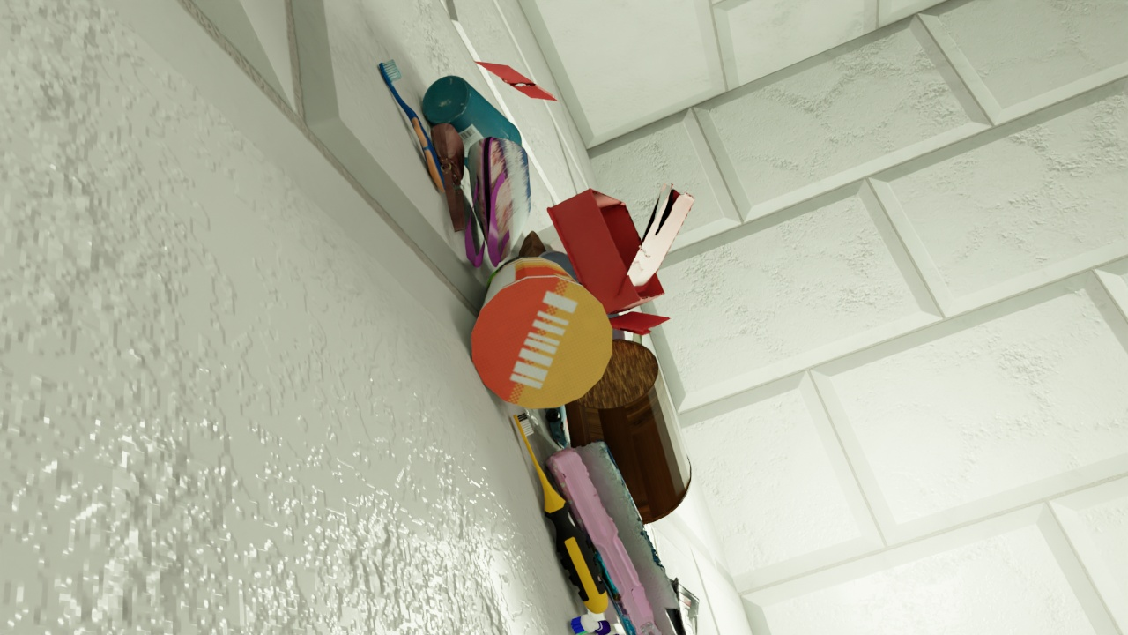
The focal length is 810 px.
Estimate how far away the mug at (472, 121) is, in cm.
91.7
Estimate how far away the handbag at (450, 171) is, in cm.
83.9
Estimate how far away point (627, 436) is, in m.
0.80
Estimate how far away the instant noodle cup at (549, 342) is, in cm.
76.5
